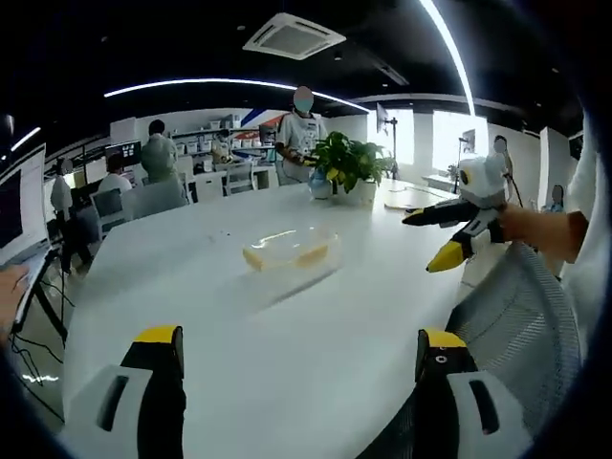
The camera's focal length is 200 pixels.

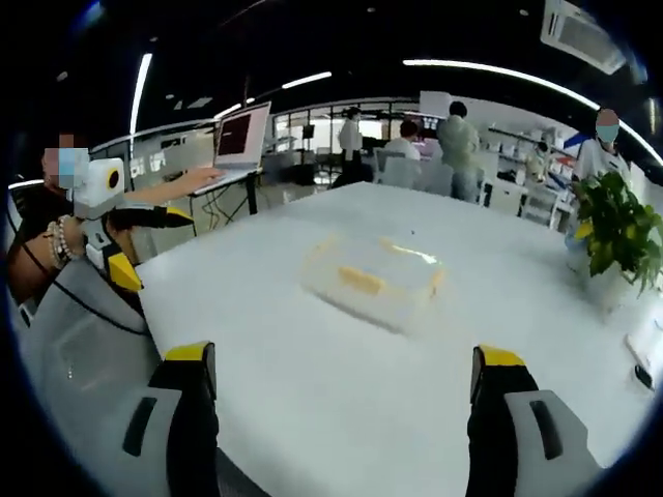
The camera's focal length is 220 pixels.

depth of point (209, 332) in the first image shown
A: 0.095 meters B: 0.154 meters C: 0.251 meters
C
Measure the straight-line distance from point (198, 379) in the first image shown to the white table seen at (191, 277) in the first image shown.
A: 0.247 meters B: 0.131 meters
A
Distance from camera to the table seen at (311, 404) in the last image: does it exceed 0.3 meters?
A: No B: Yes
A
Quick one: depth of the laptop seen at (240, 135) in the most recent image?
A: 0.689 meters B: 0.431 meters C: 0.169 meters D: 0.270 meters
A
